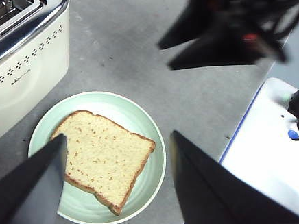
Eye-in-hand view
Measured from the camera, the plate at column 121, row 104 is 536 mm away.
